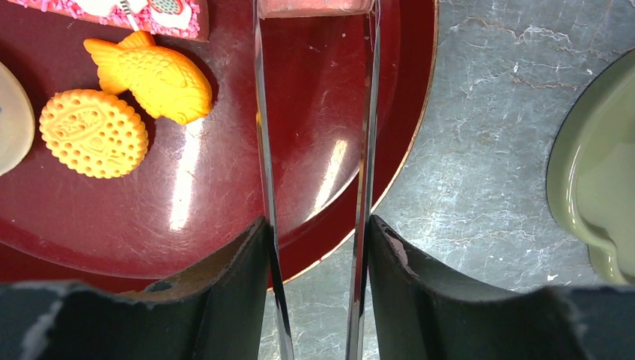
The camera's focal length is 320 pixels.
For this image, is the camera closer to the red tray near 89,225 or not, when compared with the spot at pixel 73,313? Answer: no
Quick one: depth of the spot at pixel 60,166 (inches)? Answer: 7.0
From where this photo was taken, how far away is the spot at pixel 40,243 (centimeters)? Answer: 19.1
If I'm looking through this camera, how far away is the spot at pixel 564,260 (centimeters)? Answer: 28.6
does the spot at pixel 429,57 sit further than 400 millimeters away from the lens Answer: no
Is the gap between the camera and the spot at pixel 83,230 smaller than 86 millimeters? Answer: no
